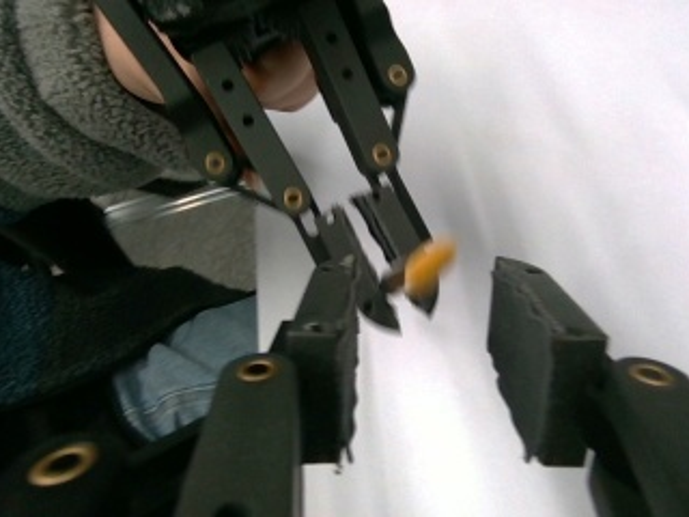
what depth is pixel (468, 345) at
Approx. 22.8 cm.
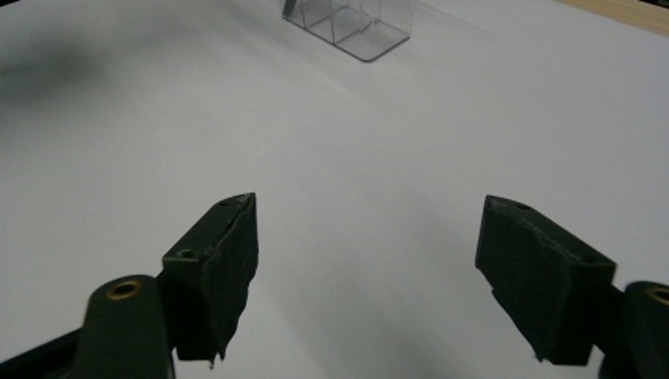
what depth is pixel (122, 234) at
Approx. 21.3 cm.
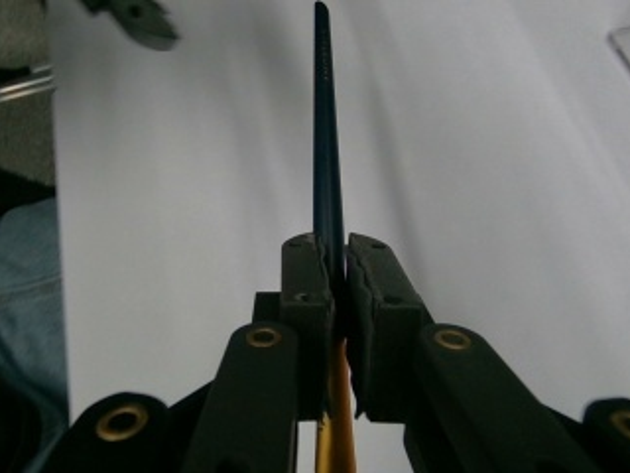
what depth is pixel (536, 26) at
Approx. 24.5 cm.
